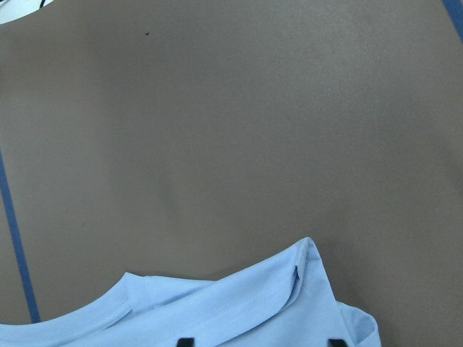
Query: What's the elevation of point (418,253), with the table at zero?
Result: 0.000 meters
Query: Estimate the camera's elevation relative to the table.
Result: 0.249 meters
